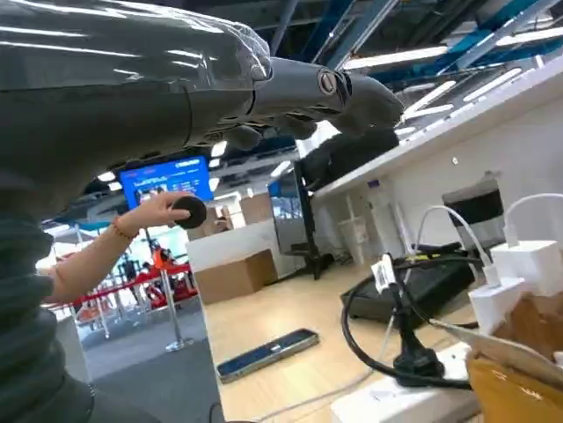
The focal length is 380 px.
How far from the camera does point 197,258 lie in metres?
1.474

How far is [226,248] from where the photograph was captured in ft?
4.918

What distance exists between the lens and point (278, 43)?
3744 mm

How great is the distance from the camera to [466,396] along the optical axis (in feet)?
0.833

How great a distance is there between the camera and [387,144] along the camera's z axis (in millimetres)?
965

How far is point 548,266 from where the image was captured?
0.283m

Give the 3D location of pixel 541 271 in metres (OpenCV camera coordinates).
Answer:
(0.205, 0.048, 0.281)

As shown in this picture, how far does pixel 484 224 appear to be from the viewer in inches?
22.44

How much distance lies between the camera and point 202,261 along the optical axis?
1473 mm

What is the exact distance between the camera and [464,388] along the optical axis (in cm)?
24.9
